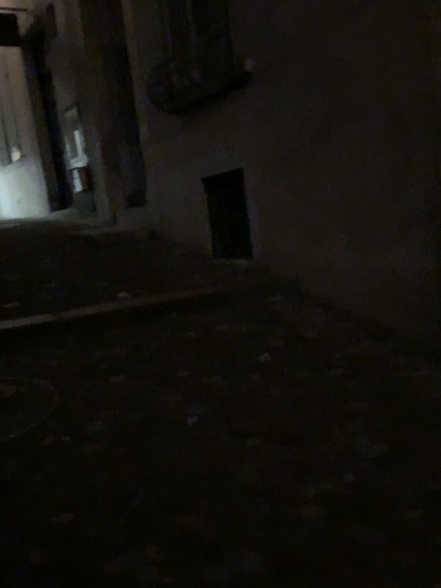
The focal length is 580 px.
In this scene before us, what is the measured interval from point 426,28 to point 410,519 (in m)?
2.24

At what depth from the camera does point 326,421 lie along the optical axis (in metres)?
2.60

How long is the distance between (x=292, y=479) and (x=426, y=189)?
5.46 feet

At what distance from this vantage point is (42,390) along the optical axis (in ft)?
9.30

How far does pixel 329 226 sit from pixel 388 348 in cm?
92

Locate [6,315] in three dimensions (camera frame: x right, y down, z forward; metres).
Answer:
(-1.42, 0.14, 3.84)

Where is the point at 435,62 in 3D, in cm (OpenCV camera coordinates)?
(104, -112, 280)

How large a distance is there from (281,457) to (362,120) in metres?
2.00

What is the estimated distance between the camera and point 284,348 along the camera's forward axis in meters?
3.33

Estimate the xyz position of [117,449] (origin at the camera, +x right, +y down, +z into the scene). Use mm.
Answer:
(-414, 625, 2349)

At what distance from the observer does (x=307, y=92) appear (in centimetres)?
373

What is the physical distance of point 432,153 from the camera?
114 inches

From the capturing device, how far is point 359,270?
3.56 metres

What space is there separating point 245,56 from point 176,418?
2.92m

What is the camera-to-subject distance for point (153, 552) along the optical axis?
5.88 feet

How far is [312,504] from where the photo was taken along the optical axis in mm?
2034

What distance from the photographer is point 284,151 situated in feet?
13.4
